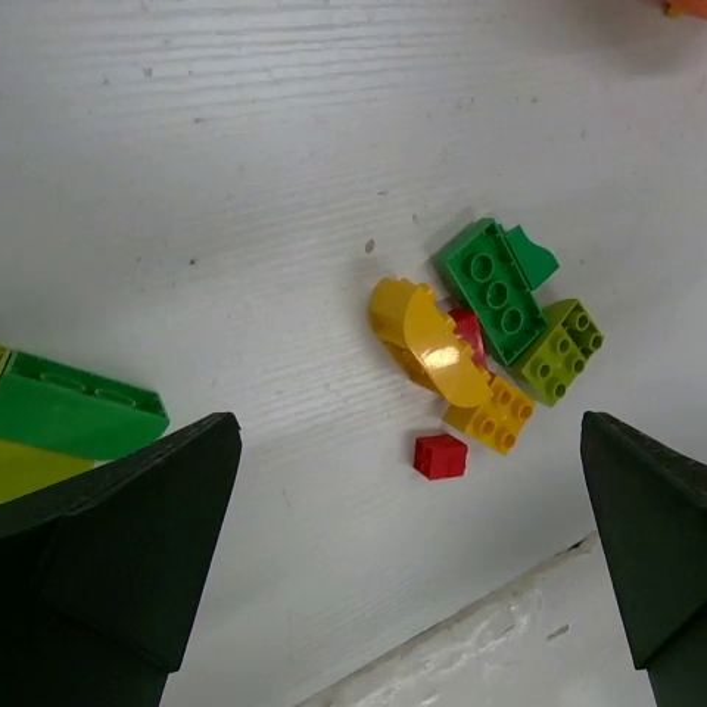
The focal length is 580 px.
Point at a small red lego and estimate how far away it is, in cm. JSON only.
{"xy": [439, 452], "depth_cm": 26.7}
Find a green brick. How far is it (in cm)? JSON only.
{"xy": [49, 405], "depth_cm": 16.7}
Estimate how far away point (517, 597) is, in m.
0.34
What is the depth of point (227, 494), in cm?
14.5
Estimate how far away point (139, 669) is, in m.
0.10
